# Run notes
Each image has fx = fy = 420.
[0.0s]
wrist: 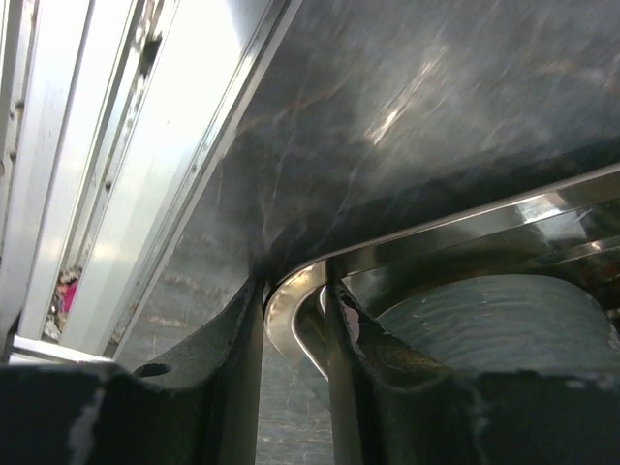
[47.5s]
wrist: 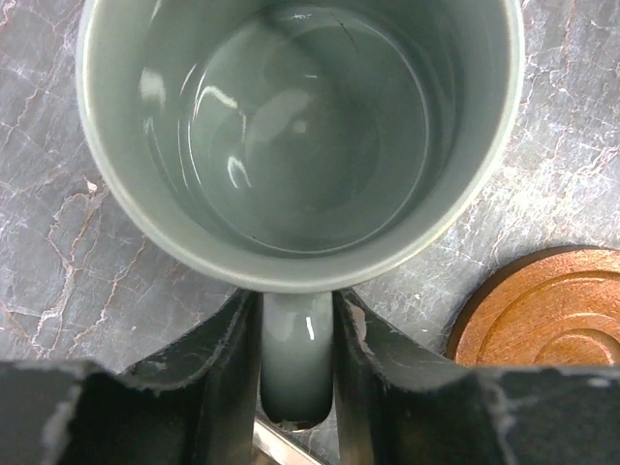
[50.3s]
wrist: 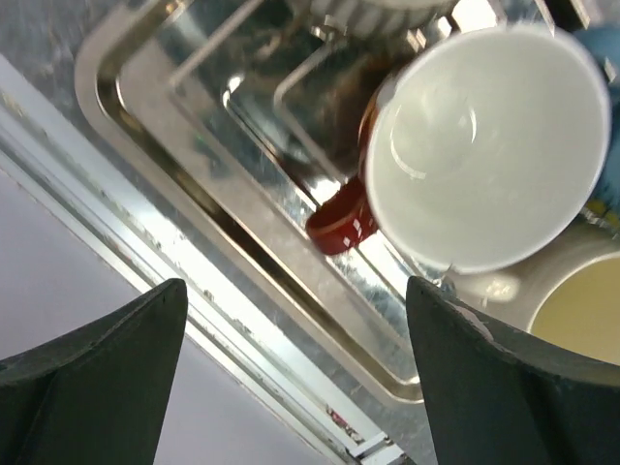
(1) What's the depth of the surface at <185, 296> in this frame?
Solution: approx. 0.146 meters
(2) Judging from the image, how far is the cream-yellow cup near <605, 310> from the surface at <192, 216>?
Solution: approx. 0.271 meters
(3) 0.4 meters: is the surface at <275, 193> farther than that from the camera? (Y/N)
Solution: N
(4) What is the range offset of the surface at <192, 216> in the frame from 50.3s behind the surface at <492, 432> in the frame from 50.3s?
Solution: approx. 0.186 meters
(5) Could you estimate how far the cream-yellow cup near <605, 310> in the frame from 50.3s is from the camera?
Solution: approx. 0.268 meters
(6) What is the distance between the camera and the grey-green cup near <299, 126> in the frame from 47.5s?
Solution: approx. 0.154 meters
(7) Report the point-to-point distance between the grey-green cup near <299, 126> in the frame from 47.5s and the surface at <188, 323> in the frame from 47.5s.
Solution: approx. 0.103 meters
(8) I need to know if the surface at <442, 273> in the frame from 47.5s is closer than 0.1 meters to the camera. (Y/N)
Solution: N
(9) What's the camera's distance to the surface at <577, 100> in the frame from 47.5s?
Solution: approx. 0.174 meters
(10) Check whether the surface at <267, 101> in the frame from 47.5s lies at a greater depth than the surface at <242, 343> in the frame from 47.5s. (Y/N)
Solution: Y
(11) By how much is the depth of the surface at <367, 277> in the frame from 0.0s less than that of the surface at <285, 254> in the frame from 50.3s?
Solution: 0.141 meters
